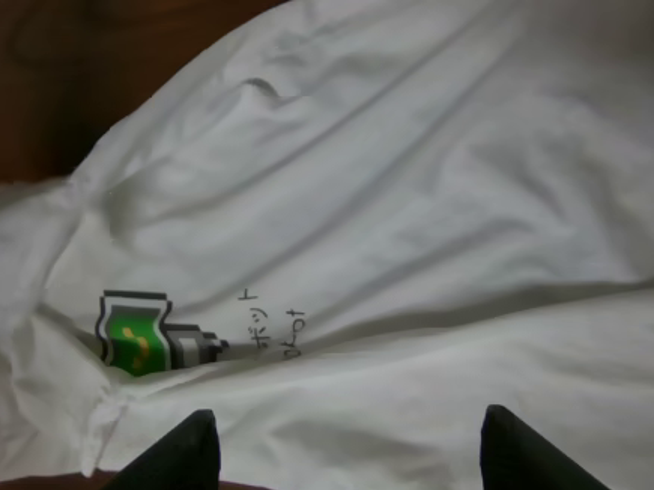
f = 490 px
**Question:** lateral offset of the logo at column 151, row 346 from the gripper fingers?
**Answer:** 0.146 metres to the left to line up with the logo at column 151, row 346.

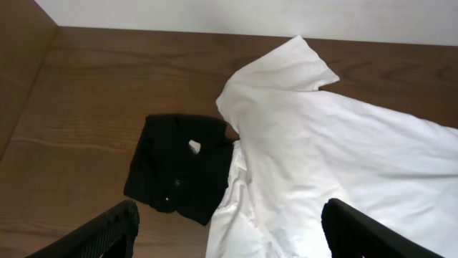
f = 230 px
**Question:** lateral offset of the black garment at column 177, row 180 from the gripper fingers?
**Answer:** 0.106 metres to the left to line up with the black garment at column 177, row 180.

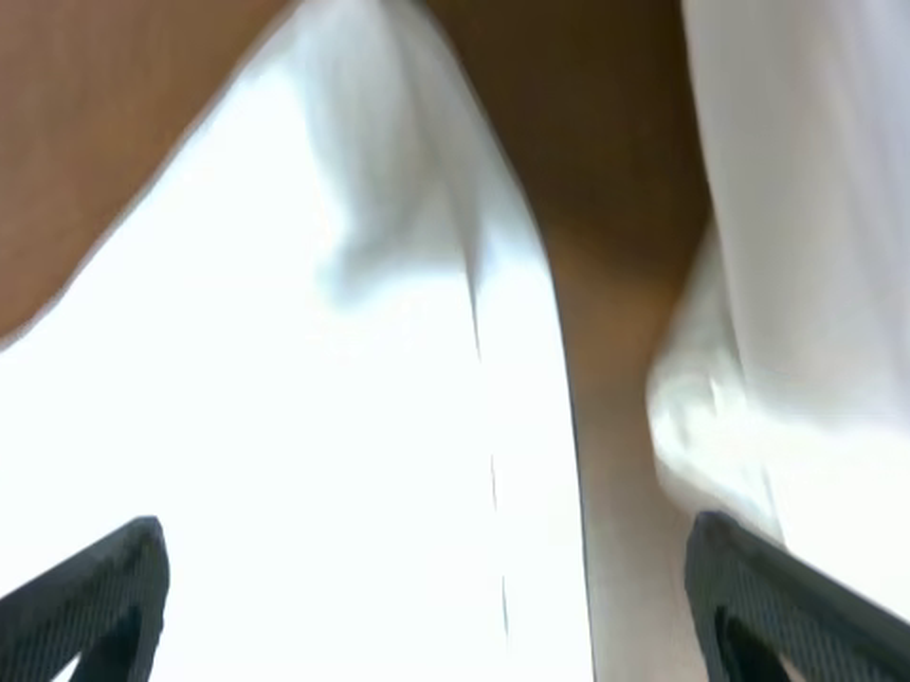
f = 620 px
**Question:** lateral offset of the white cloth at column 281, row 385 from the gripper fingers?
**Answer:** 0.039 metres to the left to line up with the white cloth at column 281, row 385.

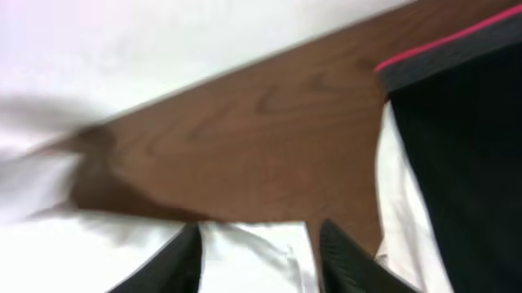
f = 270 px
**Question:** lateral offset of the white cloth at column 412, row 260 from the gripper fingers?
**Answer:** 0.163 metres to the right to line up with the white cloth at column 412, row 260.

